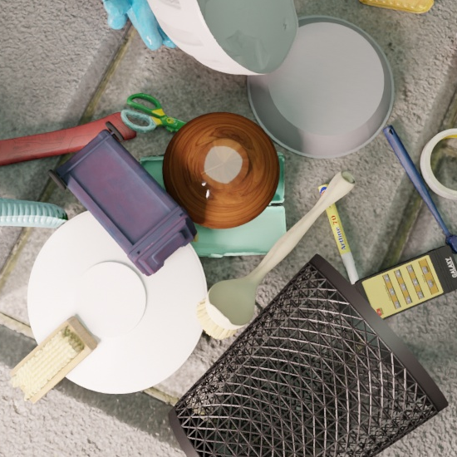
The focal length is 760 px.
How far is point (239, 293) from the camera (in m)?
0.896
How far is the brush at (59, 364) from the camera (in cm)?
91.2
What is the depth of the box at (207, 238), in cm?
97.3
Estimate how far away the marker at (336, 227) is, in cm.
98.7
